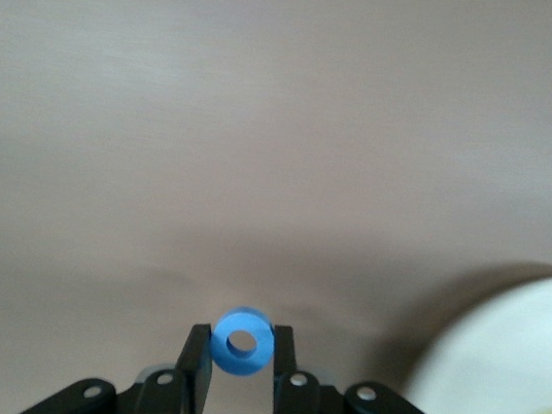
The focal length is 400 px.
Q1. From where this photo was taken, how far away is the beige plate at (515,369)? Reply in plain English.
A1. From the viewpoint of this photo, the beige plate at (515,369) is 9.0in away.

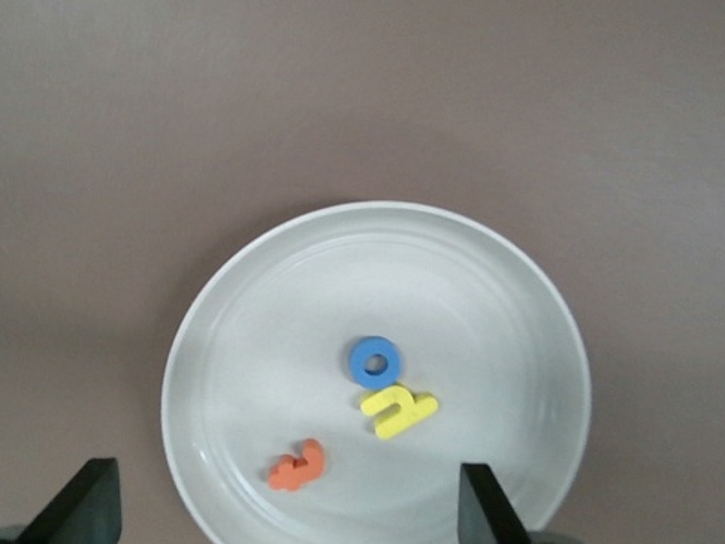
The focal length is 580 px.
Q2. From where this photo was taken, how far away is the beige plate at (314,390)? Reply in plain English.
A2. From the viewpoint of this photo, the beige plate at (314,390) is 11.1in away.

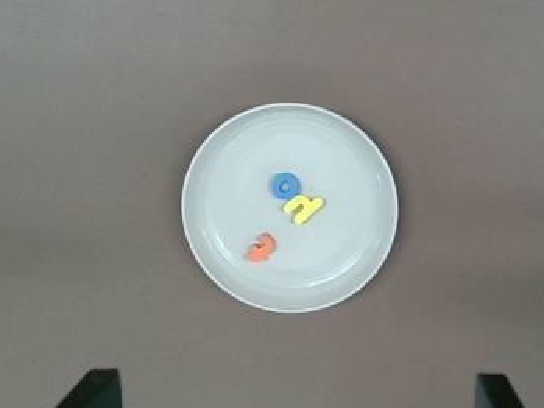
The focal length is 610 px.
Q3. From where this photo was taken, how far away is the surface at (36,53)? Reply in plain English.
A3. From the viewpoint of this photo, the surface at (36,53) is 22.9in away.

